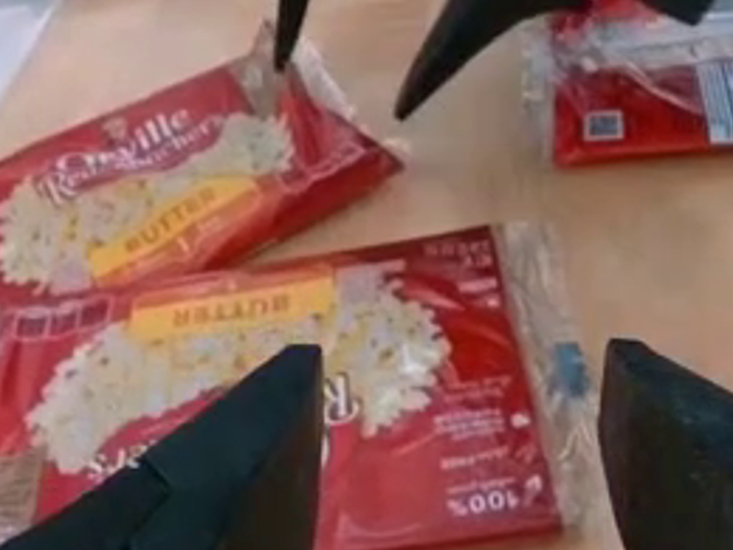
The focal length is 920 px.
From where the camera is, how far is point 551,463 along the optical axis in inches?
8.87

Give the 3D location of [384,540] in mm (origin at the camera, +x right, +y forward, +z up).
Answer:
(4, 215, -61)

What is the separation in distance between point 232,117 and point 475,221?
98 millimetres

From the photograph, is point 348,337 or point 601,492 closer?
point 601,492

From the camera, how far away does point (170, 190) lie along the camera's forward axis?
1.035 ft

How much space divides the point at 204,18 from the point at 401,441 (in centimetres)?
28.0

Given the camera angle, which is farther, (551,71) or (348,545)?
(551,71)

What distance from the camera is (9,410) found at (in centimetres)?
25.9

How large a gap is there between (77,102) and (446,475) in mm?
264

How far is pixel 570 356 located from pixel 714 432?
6.90 inches

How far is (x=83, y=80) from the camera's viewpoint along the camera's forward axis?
417 mm

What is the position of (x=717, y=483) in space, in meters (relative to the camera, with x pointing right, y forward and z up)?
(0.029, 0.076, -0.017)

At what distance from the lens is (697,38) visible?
1.073 feet

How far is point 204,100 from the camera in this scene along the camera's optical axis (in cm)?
33.8

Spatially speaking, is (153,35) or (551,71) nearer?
(551,71)

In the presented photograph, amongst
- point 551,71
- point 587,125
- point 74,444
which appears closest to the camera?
point 74,444

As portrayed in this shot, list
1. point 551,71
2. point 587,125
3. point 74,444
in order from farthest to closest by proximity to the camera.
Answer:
point 551,71 > point 587,125 > point 74,444

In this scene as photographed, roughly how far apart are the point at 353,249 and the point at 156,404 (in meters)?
0.075

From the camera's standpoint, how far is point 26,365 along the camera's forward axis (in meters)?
0.270

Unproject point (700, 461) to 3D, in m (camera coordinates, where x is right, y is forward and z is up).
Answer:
(0.029, 0.079, -0.016)

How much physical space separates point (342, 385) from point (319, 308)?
29 mm

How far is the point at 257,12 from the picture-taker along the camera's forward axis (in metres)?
0.433

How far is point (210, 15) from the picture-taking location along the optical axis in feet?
1.445
